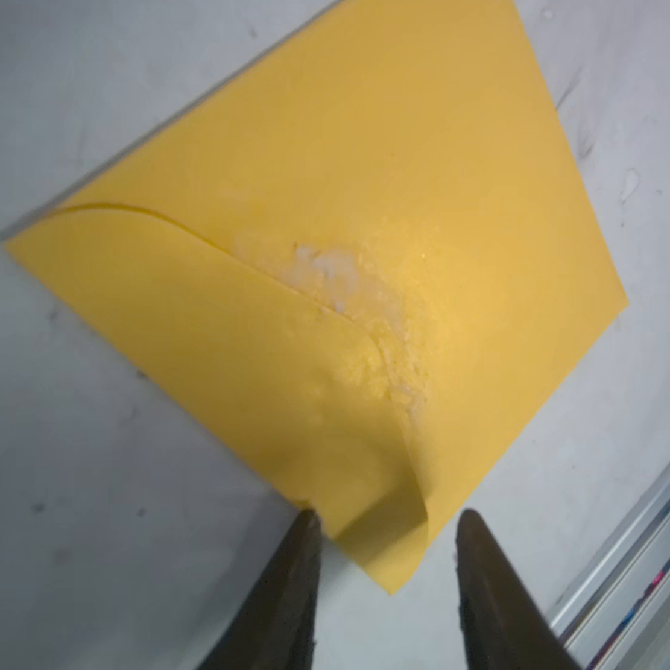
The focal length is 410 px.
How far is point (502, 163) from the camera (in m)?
0.10
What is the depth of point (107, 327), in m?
0.07
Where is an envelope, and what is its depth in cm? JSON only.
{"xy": [386, 165], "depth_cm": 9.0}
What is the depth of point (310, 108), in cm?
8.1
